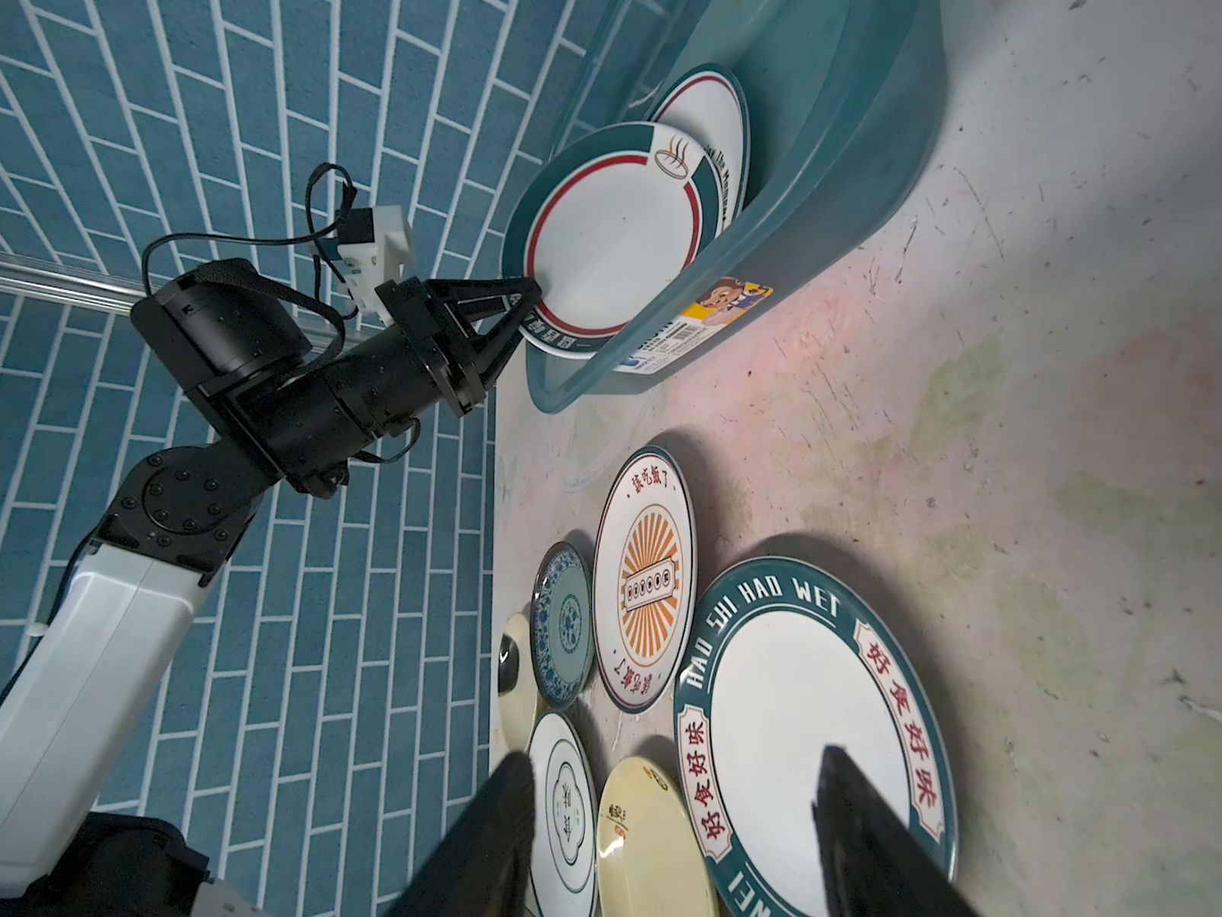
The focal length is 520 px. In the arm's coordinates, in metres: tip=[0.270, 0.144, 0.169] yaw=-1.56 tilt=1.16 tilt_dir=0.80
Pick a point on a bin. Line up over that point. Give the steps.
Bin: pixel (838, 65)
Spot straight below the gripper: (1062, 699)
Error right in the image ≈ 0.002 m
Error up in the image ≈ 0.194 m
Image right, in the arm's axes = (cos(yaw), sin(yaw)) = (cos(-1.56), sin(-1.56)) = (0.011, -1.000)
Image up, in the arm's axes = (-sin(yaw), cos(yaw)) = (1.000, 0.011)
Move = error right · image right + error up · image up = 0.002 · (0.011, -1.000) + 0.194 · (1.000, 0.011) = (0.194, 0.000) m
New position = tip + move = (0.270, 0.144) + (0.194, 0.000) = (0.464, 0.144) m
Length of the move = √(0.194² + 0.000²) = 0.194 m
Lined up already (within 0.02 m)? 0.194 ≥ 0.02, so no
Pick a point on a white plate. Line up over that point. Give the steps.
White plate: pixel (645, 578)
Spot straight below the gripper: (1062, 699)
Error right in the image ≈ -0.263 m
Error up in the image ≈ 0.049 m
Image right, in the arm's axes = (cos(yaw), sin(yaw)) = (cos(-1.56), sin(-1.56)) = (0.011, -1.000)
Image up, in the arm's axes = (-sin(yaw), cos(yaw)) = (1.000, 0.011)
Move = error right · image right + error up · image up = -0.263 · (0.011, -1.000) + 0.049 · (1.000, 0.011) = (0.046, 0.264) m
New position = tip + move = (0.270, 0.144) + (0.046, 0.264) = (0.316, 0.408) m
Length of the move = √(0.046² + 0.264²) = 0.268 m
Lined up already (within 0.02 m)? 0.268 ≥ 0.02, so no
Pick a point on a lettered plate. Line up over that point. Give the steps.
Lettered plate: pixel (615, 218)
Spot straight below the gripper: (1062, 699)
Error right in the image ≈ -0.205 m
Error up in the image ≈ 0.286 m
Image right, in the arm's axes = (cos(yaw), sin(yaw)) = (cos(-1.56), sin(-1.56)) = (0.011, -1.000)
Image up, in the arm's axes = (-sin(yaw), cos(yaw)) = (1.000, 0.011)
Move = error right · image right + error up · image up = -0.205 · (0.011, -1.000) + 0.286 · (1.000, 0.011) = (0.284, 0.208) m
New position = tip + move = (0.270, 0.144) + (0.284, 0.208) = (0.554, 0.352) m
Length of the move = √(0.284² + 0.208²) = 0.352 m
Lined up already (within 0.02 m)? 0.352 ≥ 0.02, so no
